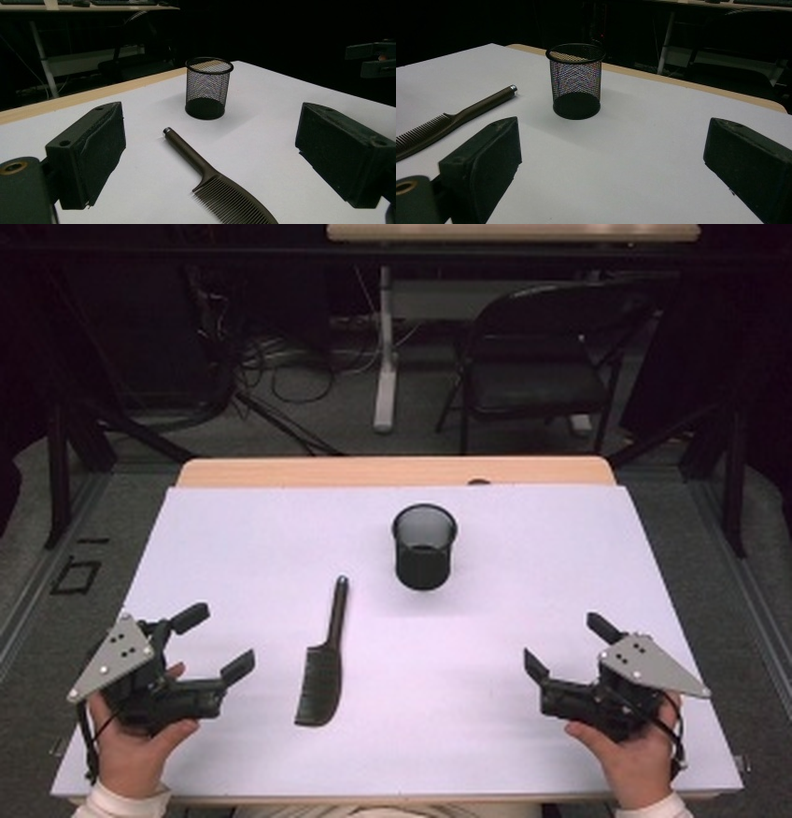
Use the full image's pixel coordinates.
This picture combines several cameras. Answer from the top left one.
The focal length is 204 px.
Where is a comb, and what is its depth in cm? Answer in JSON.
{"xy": [233, 198], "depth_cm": 24.0}
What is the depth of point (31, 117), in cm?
40.6
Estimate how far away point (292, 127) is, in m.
0.394
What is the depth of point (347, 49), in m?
0.372
